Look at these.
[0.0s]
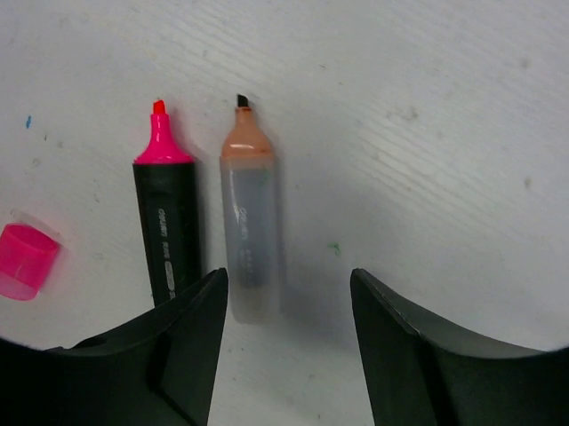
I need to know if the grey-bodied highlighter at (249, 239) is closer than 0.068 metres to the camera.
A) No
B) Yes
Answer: A
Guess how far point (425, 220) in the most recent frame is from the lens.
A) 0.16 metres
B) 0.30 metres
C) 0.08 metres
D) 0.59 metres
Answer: A
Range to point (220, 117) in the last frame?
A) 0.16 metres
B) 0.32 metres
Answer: A
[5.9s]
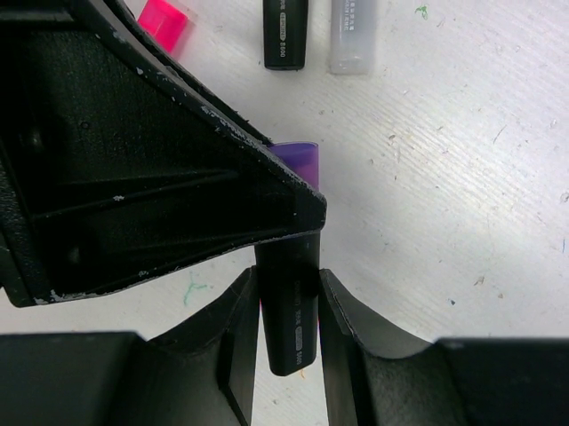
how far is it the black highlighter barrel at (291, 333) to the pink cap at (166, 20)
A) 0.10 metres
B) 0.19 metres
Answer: B
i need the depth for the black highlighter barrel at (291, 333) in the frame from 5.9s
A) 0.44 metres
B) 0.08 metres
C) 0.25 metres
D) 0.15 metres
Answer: D
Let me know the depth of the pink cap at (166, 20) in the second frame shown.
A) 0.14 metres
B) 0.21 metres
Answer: B
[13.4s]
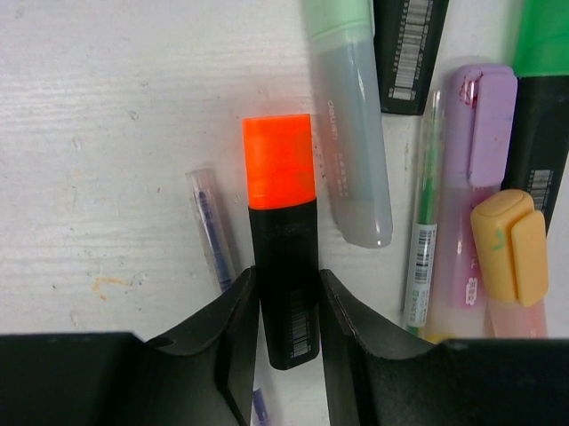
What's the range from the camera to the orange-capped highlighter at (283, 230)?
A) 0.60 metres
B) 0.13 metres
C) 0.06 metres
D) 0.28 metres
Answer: B
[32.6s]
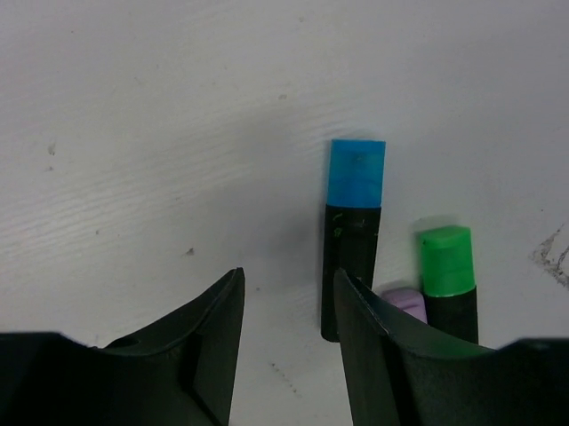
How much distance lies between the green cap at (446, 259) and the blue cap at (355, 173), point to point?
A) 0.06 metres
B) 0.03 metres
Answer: A
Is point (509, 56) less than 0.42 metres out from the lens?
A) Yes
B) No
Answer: A
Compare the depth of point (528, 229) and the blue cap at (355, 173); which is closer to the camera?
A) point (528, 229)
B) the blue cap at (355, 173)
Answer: B
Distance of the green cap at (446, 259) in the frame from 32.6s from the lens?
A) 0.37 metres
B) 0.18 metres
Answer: B
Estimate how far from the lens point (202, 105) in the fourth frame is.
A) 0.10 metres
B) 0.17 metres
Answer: B
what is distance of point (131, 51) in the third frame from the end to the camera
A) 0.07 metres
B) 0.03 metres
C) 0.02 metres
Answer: A
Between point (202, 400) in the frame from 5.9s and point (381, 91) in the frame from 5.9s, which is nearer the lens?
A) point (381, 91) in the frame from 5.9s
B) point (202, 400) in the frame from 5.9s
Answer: B
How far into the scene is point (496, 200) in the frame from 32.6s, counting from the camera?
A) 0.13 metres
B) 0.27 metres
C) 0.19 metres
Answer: C
